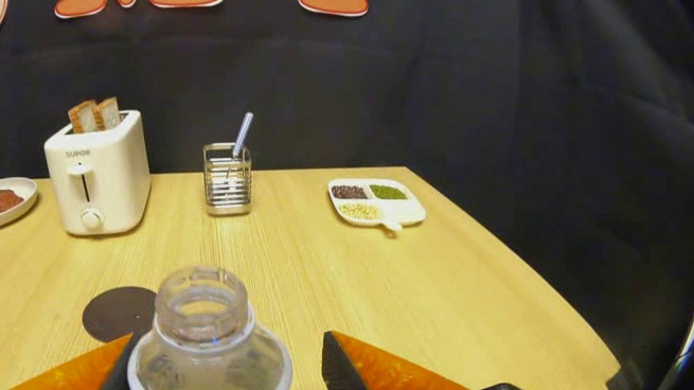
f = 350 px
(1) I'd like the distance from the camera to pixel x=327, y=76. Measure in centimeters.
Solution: Pixel x=327, y=76 sits about 66.9 cm away.
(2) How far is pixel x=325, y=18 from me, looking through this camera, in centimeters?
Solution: Depth: 61.1 cm.
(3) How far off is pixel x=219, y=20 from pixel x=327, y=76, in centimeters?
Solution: roughly 24.9 cm
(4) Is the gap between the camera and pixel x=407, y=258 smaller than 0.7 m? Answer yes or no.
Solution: yes
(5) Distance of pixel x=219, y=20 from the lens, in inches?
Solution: It's 21.9 in away.
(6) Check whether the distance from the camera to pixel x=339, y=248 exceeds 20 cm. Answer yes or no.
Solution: yes
